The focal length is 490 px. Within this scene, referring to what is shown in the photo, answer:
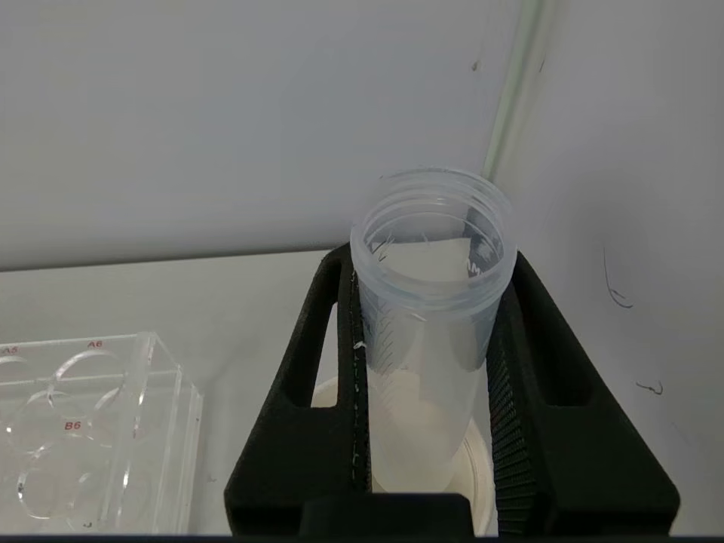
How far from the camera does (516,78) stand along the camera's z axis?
0.268 meters

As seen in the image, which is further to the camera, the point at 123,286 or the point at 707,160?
the point at 123,286

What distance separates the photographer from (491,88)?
272 millimetres

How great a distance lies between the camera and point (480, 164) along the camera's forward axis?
31.7 centimetres

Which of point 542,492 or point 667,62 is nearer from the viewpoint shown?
point 542,492

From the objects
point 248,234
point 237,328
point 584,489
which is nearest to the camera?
point 584,489

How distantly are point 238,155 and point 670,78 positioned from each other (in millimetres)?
219

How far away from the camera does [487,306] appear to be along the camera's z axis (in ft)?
0.442

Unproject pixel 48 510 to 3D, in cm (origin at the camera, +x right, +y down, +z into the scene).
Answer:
(-12.2, 9.3, 19.3)

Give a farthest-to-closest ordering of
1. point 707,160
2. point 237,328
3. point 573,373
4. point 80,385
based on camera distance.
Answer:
point 237,328, point 80,385, point 707,160, point 573,373

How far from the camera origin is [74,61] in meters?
0.239

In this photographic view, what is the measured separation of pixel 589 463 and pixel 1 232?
363 mm

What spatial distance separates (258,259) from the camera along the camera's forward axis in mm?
342

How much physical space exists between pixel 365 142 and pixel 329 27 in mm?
71

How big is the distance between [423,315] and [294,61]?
0.565 ft

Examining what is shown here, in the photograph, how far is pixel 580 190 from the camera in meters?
0.220

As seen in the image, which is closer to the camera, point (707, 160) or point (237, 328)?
point (707, 160)

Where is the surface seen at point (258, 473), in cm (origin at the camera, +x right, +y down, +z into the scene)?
(-2.1, 4.0, 9.8)

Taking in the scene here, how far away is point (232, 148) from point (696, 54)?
8.94 inches

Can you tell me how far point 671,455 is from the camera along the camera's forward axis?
0.167 m

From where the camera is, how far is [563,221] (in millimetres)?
240

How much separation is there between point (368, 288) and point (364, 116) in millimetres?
166

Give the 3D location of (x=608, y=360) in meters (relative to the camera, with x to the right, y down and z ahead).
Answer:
(0.106, 0.038, 0.206)
